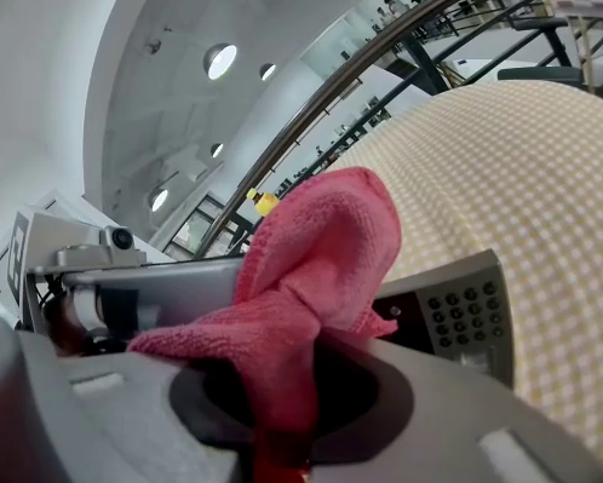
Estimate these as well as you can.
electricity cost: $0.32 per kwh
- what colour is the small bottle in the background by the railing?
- yellow
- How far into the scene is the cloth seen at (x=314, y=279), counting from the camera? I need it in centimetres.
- 7.6 cm
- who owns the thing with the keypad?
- i can't tell who owns it from the photo.
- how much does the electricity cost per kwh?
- $0.32 per kwh
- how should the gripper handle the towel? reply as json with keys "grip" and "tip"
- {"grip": "pinch a bunched fold firmly", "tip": "lift slowly so the loose ends don't snag on anything"}
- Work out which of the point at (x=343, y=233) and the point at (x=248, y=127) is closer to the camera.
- the point at (x=343, y=233)
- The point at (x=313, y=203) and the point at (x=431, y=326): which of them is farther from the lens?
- the point at (x=431, y=326)
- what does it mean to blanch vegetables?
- boil briefly, then chill in ice water
